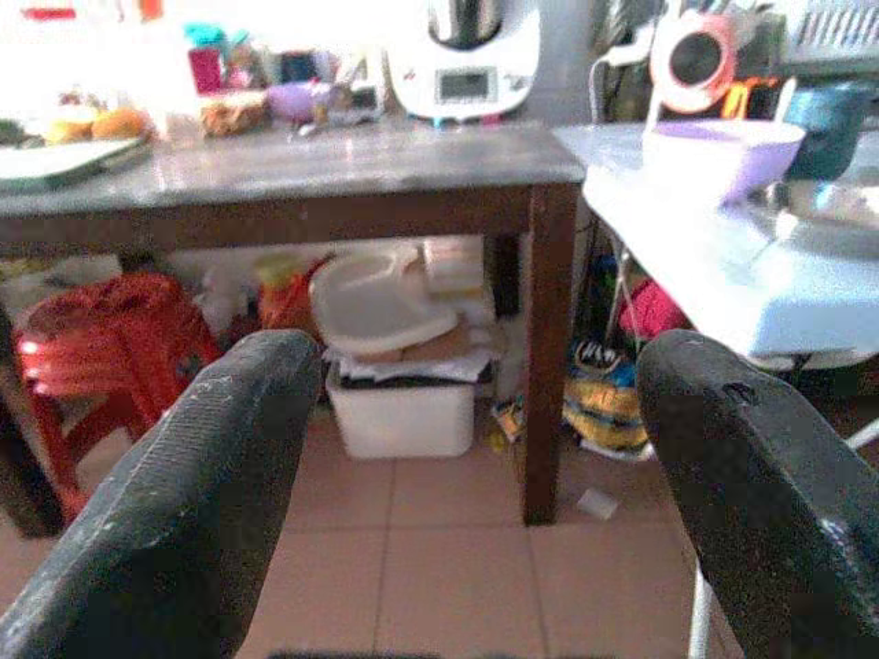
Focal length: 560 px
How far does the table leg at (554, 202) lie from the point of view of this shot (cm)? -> 76.0 cm
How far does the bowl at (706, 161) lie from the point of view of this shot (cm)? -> 50.1 cm
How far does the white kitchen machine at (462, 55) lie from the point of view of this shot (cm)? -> 105.9 cm
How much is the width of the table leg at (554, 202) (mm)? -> 58 mm
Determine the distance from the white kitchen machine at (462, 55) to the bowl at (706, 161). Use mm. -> 697 mm
